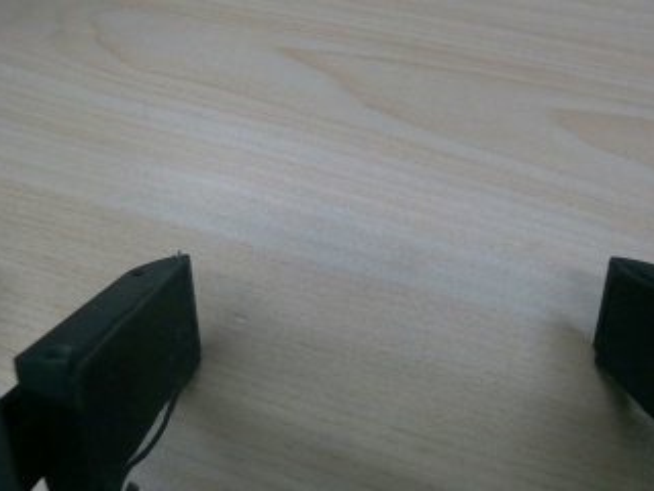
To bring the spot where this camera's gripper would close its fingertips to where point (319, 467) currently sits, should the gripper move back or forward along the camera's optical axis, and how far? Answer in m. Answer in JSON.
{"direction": "back", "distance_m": 0.022}

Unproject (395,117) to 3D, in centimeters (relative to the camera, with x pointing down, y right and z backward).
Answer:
(-3.8, 2.1, -13.1)

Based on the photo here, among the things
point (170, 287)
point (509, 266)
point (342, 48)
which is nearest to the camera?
point (170, 287)

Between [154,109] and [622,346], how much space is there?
5.36 inches

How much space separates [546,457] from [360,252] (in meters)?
0.060

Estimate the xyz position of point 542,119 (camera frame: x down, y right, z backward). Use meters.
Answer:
(-0.038, 0.064, -0.128)

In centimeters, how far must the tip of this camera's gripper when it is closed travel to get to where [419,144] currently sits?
4.0

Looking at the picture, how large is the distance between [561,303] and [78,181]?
130 mm

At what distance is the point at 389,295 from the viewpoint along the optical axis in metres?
0.105

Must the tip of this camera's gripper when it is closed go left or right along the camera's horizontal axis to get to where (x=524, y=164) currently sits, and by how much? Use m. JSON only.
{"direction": "right", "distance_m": 0.039}

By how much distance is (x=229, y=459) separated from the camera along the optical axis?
3.59 inches

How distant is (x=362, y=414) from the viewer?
0.306 ft

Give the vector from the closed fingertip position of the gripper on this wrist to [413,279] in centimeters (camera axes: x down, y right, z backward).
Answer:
(0.2, 0.5, 0.4)

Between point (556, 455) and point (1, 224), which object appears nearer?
point (556, 455)

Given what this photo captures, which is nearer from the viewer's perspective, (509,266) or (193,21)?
(509,266)

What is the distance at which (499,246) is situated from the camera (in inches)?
4.32

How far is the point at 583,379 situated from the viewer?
0.093 m

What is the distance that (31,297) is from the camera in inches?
4.36

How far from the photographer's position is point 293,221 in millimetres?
117

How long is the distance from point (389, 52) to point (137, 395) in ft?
0.413

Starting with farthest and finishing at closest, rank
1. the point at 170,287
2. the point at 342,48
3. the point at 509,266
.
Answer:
the point at 342,48, the point at 509,266, the point at 170,287

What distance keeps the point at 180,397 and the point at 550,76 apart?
0.140 m

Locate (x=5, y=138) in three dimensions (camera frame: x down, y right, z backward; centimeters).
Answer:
(-3.2, -9.4, -13.6)

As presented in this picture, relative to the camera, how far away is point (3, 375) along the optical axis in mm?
102

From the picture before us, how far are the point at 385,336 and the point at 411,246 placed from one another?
0.024 metres

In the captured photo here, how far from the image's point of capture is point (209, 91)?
0.462ft
